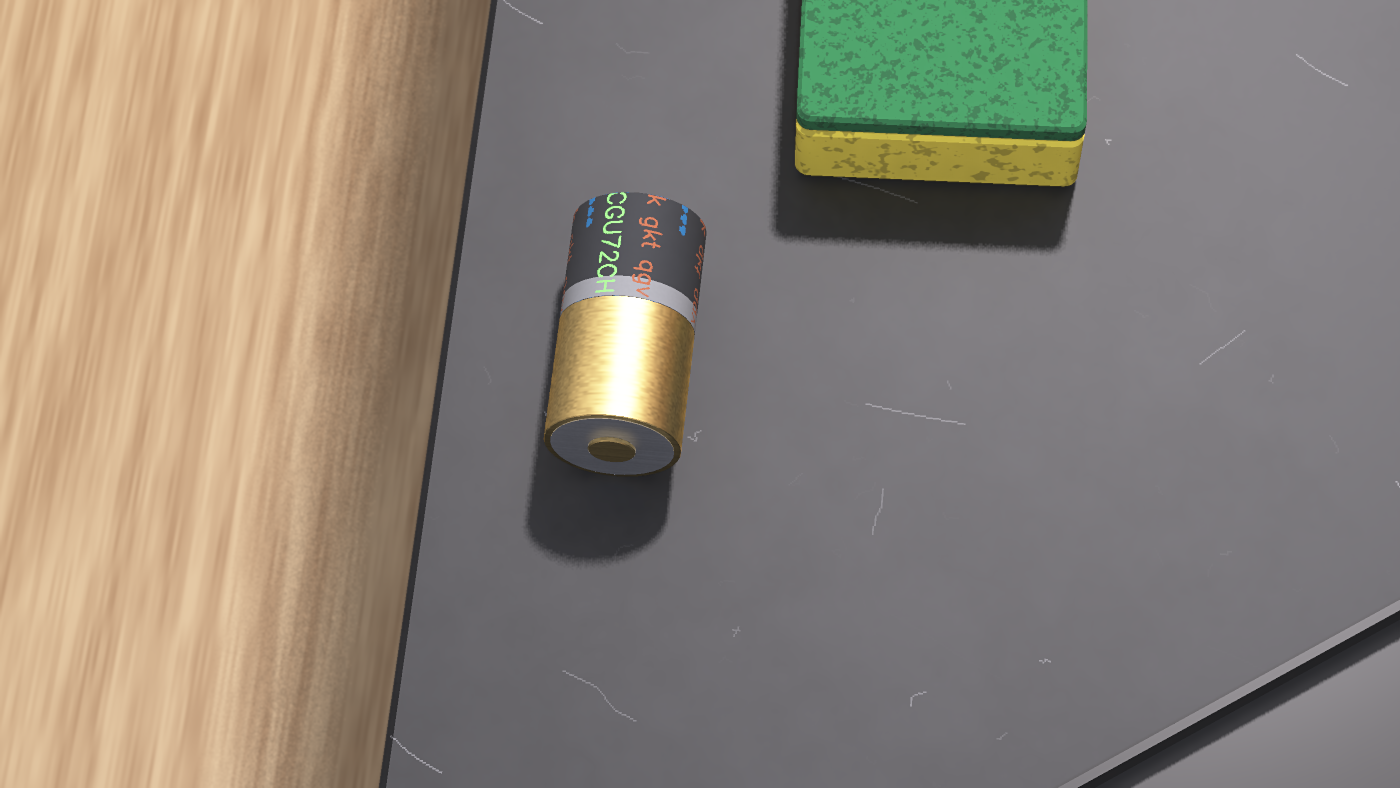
[INFO] sensor-to-point (1310, 677) distance: 0.853 metres.
[INFO] sensor-to-battery at (626, 335) distance: 0.862 metres.
[INFO] sensor-to-point (673, 296) distance: 0.871 metres.
[INFO] sensor-to-point (146, 597) distance: 1.545 metres.
[INFO] sensor-to-point (1224, 783) distance: 0.841 metres.
[INFO] sensor-to-point (1161, 228) distance: 0.912 metres.
